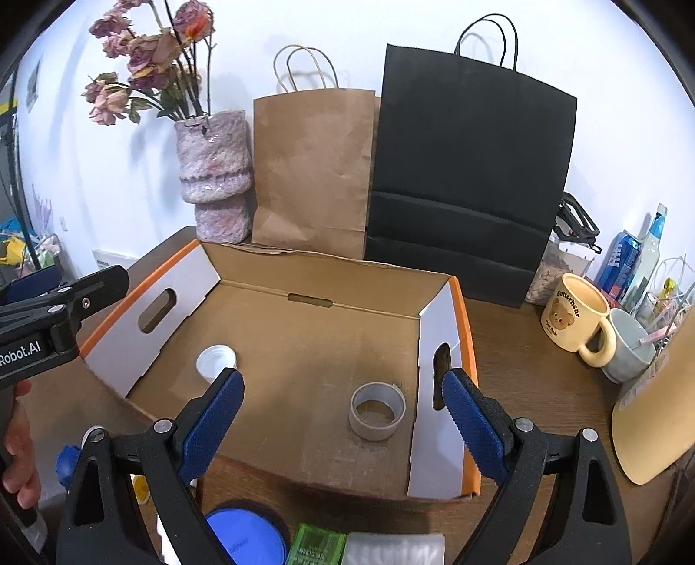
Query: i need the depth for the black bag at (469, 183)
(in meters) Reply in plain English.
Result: The image puts the black bag at (469, 183) at a depth of 0.278 m.
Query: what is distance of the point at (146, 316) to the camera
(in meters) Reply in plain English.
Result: The estimated depth of the point at (146, 316) from the camera is 0.241 m.
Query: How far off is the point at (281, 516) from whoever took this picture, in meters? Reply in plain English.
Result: The distance from the camera to the point at (281, 516) is 0.140 m.
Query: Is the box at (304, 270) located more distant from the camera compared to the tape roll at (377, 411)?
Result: yes
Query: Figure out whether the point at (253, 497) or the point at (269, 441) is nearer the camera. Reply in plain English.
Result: In this photo, of the point at (269, 441) and the point at (253, 497), the one closer to the camera is the point at (253, 497).
